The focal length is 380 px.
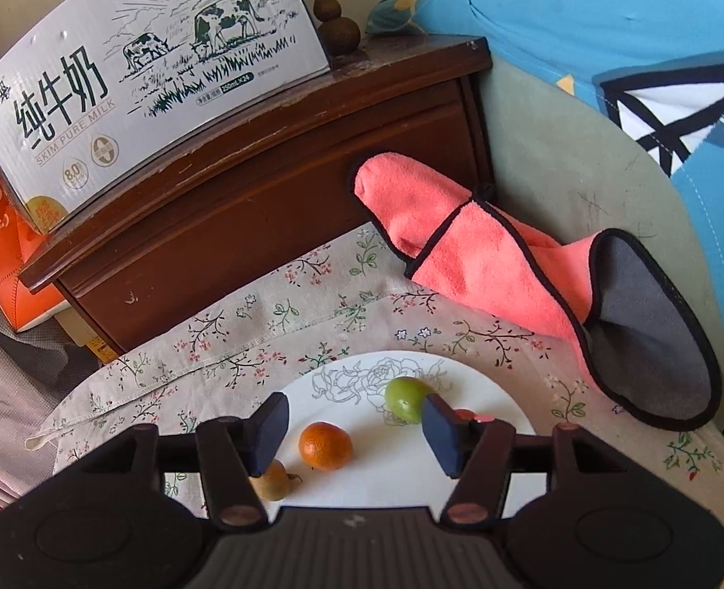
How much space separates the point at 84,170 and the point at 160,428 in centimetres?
26.1

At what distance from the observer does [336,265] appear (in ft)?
1.132

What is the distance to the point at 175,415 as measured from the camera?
310 millimetres

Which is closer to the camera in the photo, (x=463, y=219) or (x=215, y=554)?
(x=215, y=554)

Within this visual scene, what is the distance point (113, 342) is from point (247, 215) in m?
0.222

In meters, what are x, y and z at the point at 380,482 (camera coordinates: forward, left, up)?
(0.211, -0.012, -0.112)

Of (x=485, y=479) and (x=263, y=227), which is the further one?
(x=263, y=227)

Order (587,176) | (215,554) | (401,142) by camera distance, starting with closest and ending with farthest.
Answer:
(215,554) < (587,176) < (401,142)

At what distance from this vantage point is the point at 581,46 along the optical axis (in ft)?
0.553

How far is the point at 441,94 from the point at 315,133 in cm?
11.7

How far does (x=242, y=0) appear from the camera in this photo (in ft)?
0.837

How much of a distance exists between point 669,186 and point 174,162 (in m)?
0.337

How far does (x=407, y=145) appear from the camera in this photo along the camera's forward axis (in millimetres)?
329

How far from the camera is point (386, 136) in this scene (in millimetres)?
320

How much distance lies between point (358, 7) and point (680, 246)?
0.554 meters

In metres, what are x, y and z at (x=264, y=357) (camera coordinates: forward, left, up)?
(0.332, 0.087, -0.055)

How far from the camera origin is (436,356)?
0.259 metres

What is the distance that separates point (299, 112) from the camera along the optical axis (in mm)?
274

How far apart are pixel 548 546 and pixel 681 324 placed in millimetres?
210

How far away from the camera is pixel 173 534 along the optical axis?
0.046 meters

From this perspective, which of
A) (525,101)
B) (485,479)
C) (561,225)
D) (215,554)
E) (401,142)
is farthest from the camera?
(401,142)

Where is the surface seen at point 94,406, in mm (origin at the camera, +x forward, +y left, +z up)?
(342, 299, -122)

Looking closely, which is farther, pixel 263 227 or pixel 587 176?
pixel 263 227
